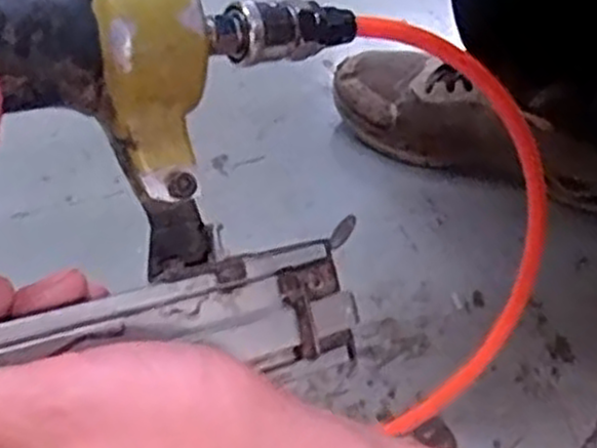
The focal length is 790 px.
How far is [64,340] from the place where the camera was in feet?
0.76

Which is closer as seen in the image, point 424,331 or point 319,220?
point 424,331

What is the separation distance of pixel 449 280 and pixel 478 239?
5.0 cm

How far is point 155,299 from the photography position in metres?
0.25

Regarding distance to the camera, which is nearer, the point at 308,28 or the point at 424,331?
the point at 308,28

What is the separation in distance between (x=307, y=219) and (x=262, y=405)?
0.45 m

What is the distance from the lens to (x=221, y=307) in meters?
0.25

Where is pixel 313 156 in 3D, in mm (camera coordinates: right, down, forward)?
(13, -60, 687)

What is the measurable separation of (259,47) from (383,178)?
1.384 feet

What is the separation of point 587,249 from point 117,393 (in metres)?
0.50

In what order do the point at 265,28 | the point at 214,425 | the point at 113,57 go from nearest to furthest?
the point at 214,425 < the point at 113,57 < the point at 265,28

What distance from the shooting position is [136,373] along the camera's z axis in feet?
0.66

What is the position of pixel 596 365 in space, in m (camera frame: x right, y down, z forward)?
(0.214, 0.101, 0.570)

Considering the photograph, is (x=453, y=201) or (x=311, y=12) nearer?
(x=311, y=12)

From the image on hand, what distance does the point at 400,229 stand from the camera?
0.65 metres

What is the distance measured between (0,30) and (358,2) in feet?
2.30

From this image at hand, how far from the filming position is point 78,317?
0.23 meters

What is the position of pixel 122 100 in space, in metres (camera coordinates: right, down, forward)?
(-0.053, -0.037, 0.236)

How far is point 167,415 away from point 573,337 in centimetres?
45.2

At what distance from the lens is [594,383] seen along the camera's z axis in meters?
0.56

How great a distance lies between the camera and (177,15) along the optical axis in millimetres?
233

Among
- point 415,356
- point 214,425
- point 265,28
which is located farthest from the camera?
point 415,356

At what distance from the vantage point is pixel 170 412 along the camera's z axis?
0.648 ft
